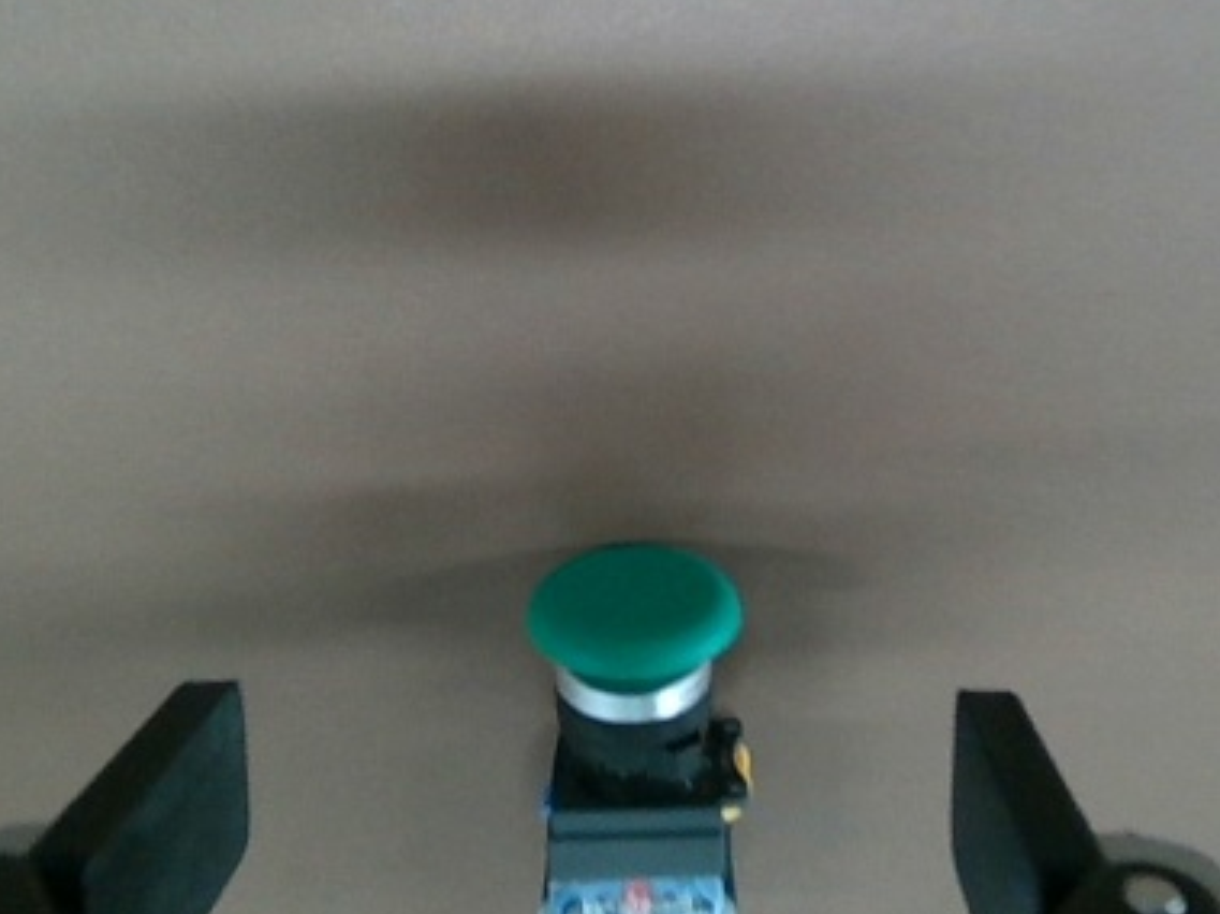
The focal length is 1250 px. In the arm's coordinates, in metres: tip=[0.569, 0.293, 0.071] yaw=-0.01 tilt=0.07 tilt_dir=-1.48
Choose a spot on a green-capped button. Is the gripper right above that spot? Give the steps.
Green-capped button: at (635, 613)
Spot straight below the gripper: (630, 502)
Gap right in the image: about 0.001 m
Gap up in the image: about -0.012 m
Image right, in the arm's axes = (cos(yaw), sin(yaw)) = (cos(-0.01), sin(-0.01)) = (1.000, -0.010)
Image up, in the arm's axes = (-sin(yaw), cos(yaw)) = (0.010, 1.000)
Move = gap right * image right + gap up * image up = 0.001 * (1.000, -0.010) + (-0.012) * (0.010, 1.000) = (0.001, -0.012) m
Target = tip + move = (0.569, 0.293) + (0.001, -0.012) = (0.570, 0.281) m
Length of the move = sqrt(0.001^2 + (-0.012)^2) = 0.012 m
Lined up (within 0.02 m)? 0.012 < 0.02, so yes
